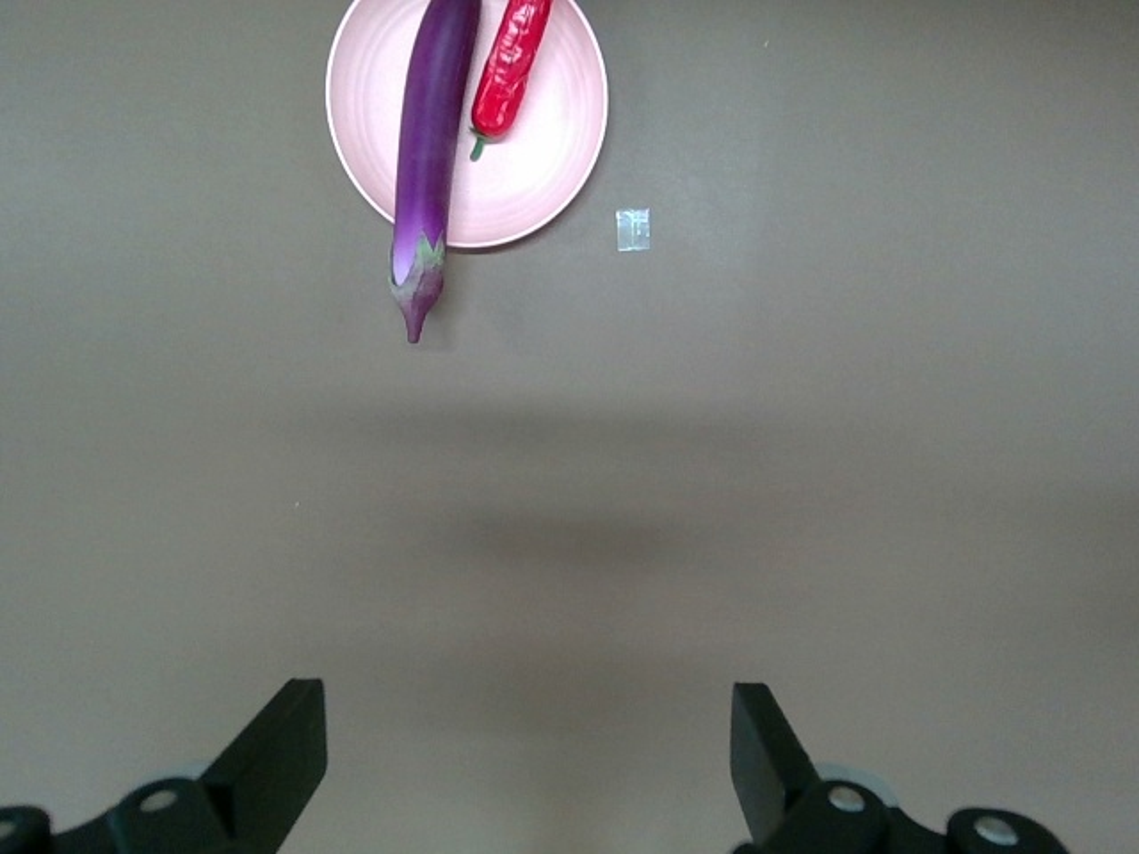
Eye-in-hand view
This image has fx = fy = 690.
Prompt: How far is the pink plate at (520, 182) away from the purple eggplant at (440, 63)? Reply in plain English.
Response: approx 9.4 cm

